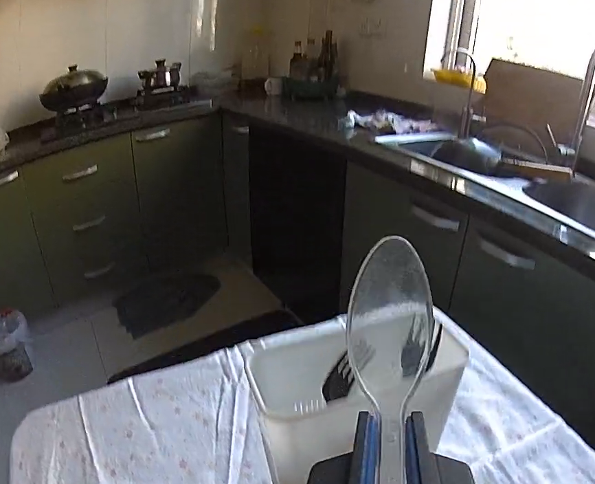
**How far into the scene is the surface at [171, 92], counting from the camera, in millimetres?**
Close to 1856 mm.

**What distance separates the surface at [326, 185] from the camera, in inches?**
47.4 in from the camera.

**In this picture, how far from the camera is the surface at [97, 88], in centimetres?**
I'd say 161.3 cm.

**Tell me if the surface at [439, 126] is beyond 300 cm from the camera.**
No

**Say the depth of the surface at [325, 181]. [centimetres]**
About 119.8 cm from the camera.

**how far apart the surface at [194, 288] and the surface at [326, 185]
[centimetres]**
They're about 97.9 cm apart.

